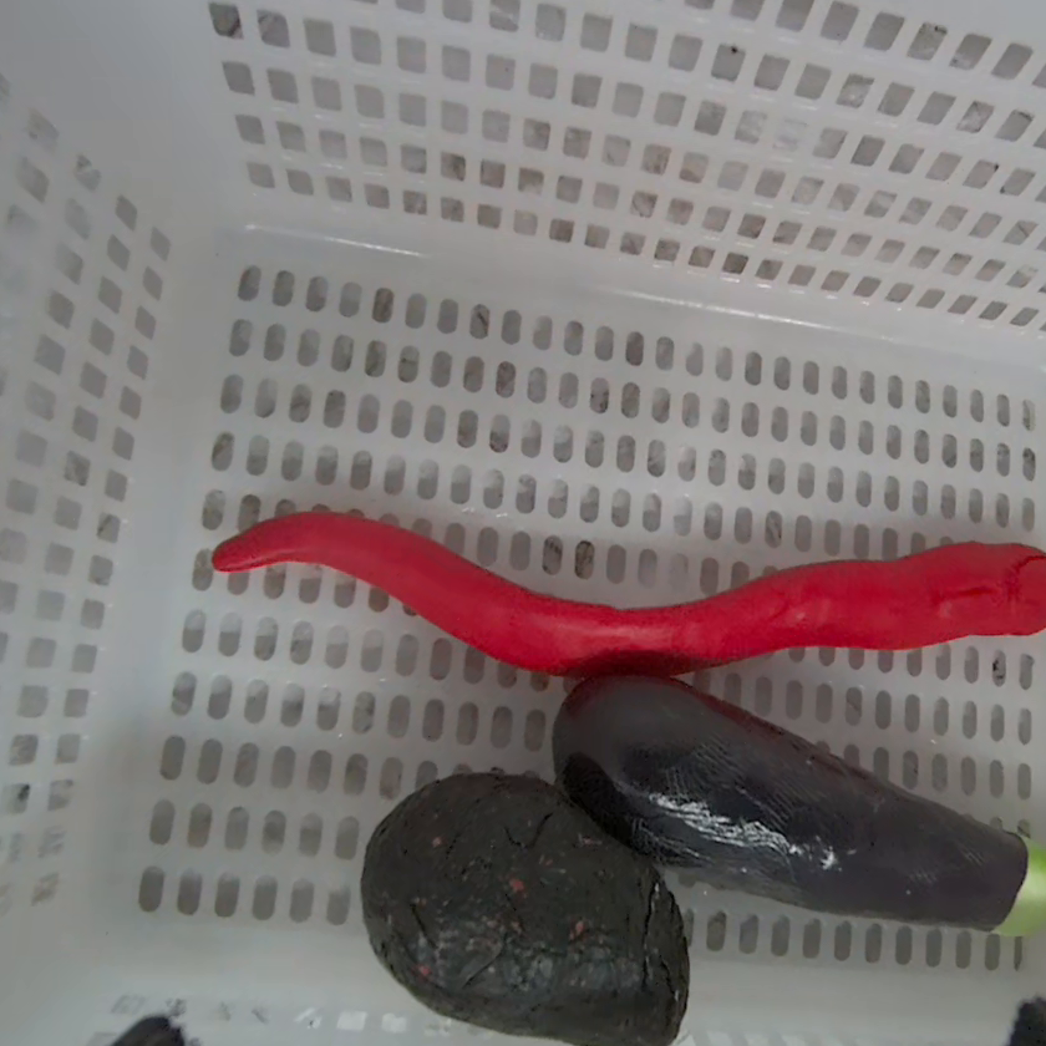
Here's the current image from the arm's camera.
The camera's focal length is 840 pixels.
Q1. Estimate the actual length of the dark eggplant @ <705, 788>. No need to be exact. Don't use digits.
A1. fourteen centimetres

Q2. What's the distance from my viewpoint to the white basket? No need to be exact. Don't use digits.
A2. twenty-three centimetres

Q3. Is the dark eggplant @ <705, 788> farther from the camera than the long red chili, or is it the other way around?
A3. the long red chili

